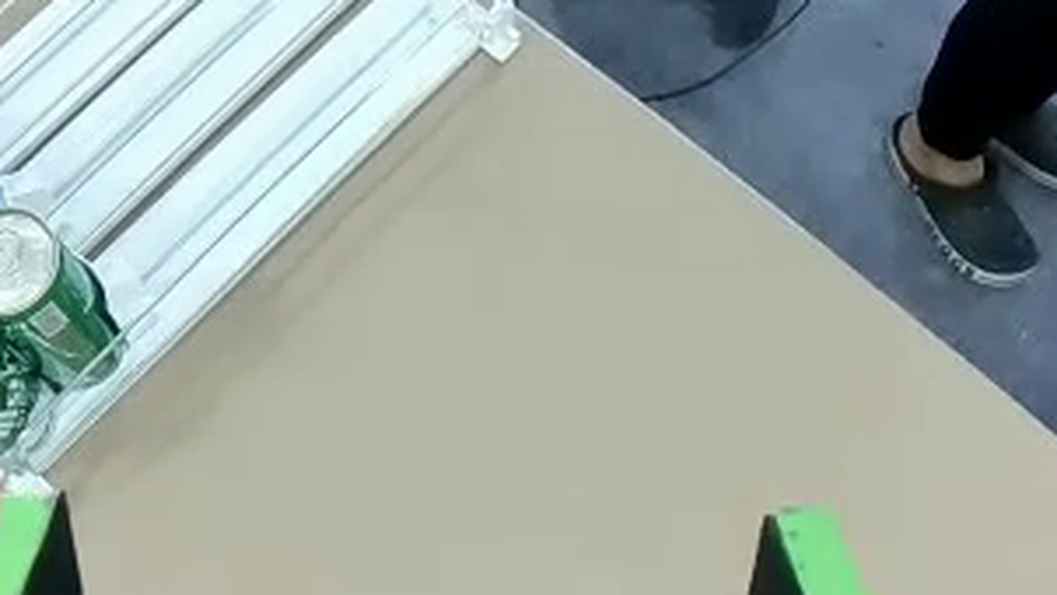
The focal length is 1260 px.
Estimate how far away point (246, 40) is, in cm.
72.8
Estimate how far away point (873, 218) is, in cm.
163.2
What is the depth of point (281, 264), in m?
0.67
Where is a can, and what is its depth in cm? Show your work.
Location: (12, 271)
Endpoints: (5, 337), (75, 255)
Span in the image = √((75 − 5)² + (337 − 255)²) = 108 px
Actual span ≈ 4.9 cm
Distance = focal length × actual span / span in the image = 1260 × 4.9 / 108 = 57.2 cm
